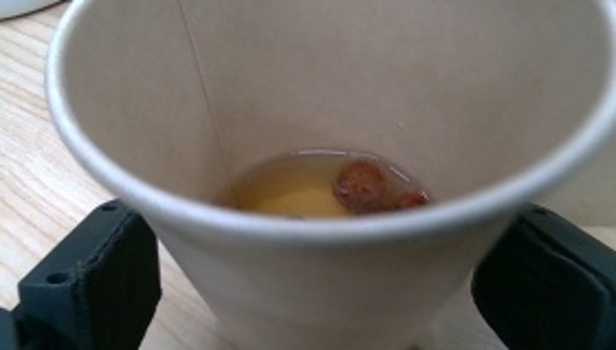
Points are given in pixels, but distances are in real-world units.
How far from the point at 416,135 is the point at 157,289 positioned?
6.1 cm

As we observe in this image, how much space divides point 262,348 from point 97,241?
0.038 metres

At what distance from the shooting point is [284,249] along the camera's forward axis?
44 mm

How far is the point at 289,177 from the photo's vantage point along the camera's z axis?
0.113m

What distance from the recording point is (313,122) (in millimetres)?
107

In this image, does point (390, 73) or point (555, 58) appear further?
point (390, 73)

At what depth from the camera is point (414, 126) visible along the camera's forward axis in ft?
0.325

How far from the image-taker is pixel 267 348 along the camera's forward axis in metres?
0.088

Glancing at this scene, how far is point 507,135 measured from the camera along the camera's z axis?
0.251ft

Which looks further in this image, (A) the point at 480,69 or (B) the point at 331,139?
(B) the point at 331,139

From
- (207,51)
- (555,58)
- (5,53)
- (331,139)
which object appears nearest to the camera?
(555,58)

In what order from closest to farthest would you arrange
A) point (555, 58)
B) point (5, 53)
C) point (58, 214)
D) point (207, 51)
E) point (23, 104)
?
point (555, 58) < point (207, 51) < point (58, 214) < point (23, 104) < point (5, 53)

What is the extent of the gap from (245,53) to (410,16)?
0.100 ft

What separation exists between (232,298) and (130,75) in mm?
38

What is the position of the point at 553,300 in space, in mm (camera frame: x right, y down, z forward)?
(38, 20, 75)

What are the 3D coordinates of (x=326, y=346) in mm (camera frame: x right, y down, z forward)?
(3, 29, 79)

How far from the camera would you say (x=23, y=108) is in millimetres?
179

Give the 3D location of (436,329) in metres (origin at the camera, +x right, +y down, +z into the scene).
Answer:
(0.032, 0.039, 0.119)

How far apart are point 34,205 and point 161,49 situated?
0.324 feet

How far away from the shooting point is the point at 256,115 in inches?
4.04

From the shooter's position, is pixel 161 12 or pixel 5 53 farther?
pixel 5 53

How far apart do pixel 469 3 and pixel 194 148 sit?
5.4 centimetres

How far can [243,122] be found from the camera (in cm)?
10.2
